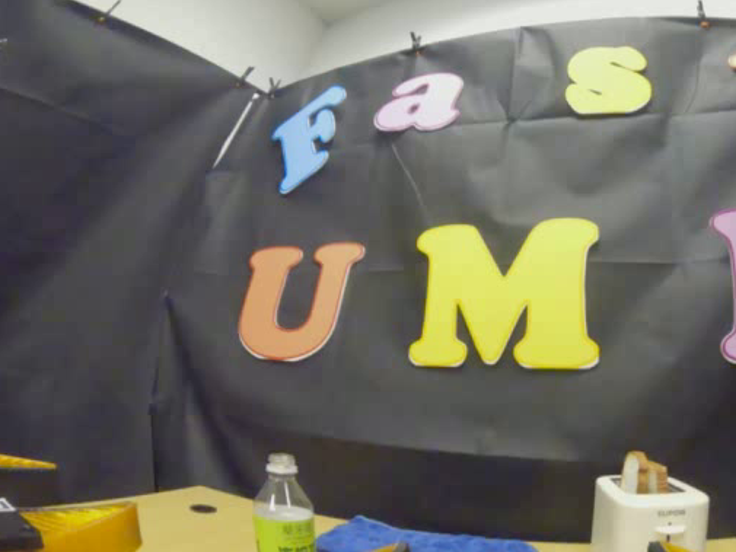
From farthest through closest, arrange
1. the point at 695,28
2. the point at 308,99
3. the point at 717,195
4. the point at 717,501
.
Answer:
the point at 308,99
the point at 695,28
the point at 717,195
the point at 717,501

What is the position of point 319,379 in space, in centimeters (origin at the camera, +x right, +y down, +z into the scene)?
(-10.5, 23.0, 92.5)

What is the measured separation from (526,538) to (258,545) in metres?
0.500

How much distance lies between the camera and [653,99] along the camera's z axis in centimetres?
80.8

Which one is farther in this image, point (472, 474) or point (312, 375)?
point (312, 375)

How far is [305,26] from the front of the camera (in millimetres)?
1932

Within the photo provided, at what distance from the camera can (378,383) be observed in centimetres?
86.2

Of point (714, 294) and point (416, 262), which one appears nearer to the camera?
point (714, 294)

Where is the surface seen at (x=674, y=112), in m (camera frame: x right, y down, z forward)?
(0.593, -0.427, 0.771)

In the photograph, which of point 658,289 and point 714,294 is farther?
point 658,289

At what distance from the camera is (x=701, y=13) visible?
0.823 meters

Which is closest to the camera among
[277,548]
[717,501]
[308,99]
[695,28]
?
[277,548]

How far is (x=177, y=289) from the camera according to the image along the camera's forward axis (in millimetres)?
1224

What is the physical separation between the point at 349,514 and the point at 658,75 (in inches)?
49.94

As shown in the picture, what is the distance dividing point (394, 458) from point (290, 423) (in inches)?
9.73

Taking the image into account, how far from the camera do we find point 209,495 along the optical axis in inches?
34.29

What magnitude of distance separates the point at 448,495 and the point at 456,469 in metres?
0.060

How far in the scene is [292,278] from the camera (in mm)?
1070

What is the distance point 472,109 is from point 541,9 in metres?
0.861

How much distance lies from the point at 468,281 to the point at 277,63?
1520mm

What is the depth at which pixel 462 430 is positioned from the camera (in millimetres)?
755

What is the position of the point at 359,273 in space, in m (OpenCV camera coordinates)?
(-0.019, -0.007, 0.983)

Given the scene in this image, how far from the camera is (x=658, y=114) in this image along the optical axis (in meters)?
0.787
